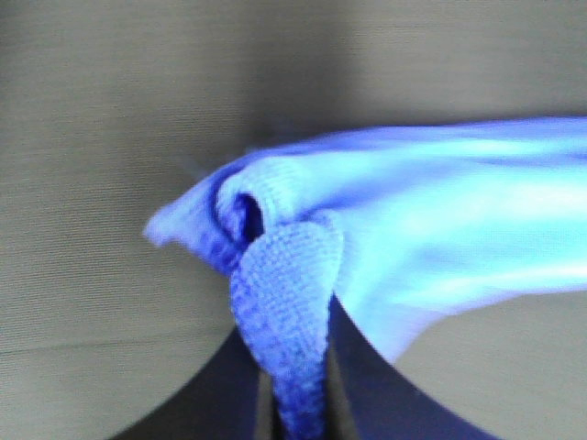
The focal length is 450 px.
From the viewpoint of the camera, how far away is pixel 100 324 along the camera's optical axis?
0.802ft

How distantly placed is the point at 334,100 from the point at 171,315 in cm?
14.9

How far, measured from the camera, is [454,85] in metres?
0.259

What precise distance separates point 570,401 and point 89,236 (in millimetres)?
330

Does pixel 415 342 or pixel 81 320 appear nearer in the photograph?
pixel 81 320

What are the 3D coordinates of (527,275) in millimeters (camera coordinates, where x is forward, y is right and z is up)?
(262, 135, -43)

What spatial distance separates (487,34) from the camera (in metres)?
0.258

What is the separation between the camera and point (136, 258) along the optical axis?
0.243m

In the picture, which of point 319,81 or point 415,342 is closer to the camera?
point 319,81

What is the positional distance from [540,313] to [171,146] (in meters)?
0.254

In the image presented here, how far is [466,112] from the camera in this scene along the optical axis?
0.264 metres

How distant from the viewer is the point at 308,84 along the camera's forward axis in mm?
245

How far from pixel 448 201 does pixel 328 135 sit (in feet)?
0.239

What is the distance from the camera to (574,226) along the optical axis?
10.12 inches

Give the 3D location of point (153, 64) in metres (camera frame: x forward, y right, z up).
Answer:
(0.229, -0.070, 0.068)

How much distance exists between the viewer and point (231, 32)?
9.18 inches

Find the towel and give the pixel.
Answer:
(386, 237)
